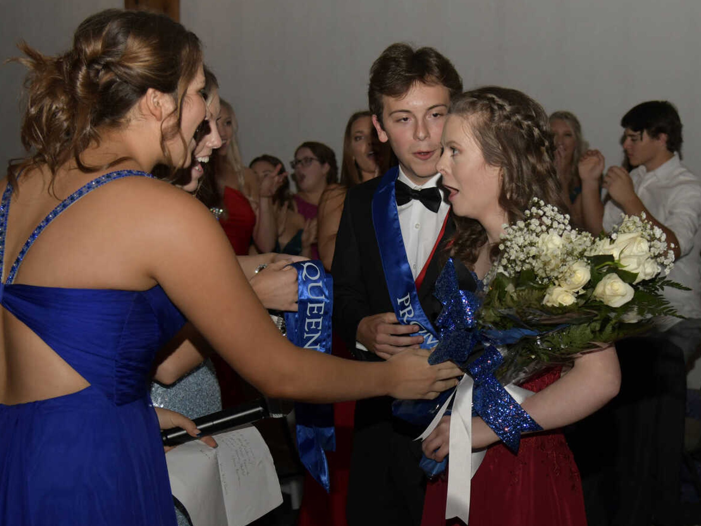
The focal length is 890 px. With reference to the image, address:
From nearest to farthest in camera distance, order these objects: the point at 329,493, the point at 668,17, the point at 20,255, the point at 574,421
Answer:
the point at 20,255
the point at 574,421
the point at 329,493
the point at 668,17

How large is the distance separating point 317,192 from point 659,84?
228 centimetres

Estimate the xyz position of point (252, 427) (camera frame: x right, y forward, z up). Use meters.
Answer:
(-0.23, 2.09, -0.39)

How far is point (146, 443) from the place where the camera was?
1577 millimetres

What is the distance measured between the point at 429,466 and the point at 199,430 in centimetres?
50

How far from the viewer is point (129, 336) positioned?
1.50 meters

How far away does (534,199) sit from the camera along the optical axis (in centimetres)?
169

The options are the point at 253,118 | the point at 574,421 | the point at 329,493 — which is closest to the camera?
the point at 574,421

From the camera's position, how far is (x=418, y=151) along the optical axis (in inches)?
96.7

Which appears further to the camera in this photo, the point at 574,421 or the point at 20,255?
the point at 574,421

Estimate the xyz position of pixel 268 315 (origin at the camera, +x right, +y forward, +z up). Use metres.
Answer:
(-0.15, 1.61, -0.09)

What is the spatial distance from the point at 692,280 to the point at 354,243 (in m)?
2.90

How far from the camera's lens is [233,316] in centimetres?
152

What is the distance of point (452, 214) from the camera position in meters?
2.40

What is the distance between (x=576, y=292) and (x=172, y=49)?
812 mm

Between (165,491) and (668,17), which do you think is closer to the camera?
(165,491)

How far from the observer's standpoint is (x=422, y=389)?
1.89 meters

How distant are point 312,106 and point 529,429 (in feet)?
17.1

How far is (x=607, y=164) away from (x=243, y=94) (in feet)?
9.33

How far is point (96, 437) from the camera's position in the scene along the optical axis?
1.48m

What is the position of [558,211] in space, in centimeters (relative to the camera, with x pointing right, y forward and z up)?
(45, 193, 11)

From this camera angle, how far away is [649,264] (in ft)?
5.15

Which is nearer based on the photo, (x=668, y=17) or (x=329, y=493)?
(x=329, y=493)
